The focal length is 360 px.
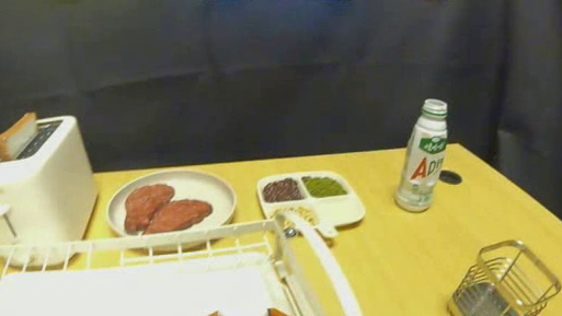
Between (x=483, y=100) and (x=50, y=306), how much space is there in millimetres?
1149

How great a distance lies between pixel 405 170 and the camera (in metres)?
0.53

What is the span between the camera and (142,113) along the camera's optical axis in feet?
2.33

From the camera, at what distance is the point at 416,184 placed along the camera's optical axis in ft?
1.68

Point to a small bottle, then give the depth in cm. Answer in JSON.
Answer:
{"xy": [423, 156], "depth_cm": 49.1}

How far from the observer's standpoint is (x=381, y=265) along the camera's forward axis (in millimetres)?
422

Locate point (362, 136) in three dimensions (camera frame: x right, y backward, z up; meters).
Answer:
(0.205, -0.888, 0.064)

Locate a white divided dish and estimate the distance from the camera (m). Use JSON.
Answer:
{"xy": [310, 197], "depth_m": 0.541}

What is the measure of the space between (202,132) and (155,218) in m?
0.34

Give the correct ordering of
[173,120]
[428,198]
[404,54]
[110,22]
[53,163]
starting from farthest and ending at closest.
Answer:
[404,54] → [173,120] → [110,22] → [428,198] → [53,163]

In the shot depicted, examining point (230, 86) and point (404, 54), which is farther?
point (404, 54)

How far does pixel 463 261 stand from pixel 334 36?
0.60 metres

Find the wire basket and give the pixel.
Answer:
[502,293]

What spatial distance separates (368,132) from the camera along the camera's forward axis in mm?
890

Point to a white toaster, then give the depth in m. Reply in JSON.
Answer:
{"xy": [32, 187], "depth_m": 0.329}

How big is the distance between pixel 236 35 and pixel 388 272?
58.9cm

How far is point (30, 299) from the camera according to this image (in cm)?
31.3

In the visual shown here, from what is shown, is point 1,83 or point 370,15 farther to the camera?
point 370,15

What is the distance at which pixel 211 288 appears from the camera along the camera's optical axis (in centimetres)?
37.4

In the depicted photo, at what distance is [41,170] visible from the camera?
341mm

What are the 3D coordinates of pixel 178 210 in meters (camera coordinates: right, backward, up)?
(-0.146, -0.491, -0.085)
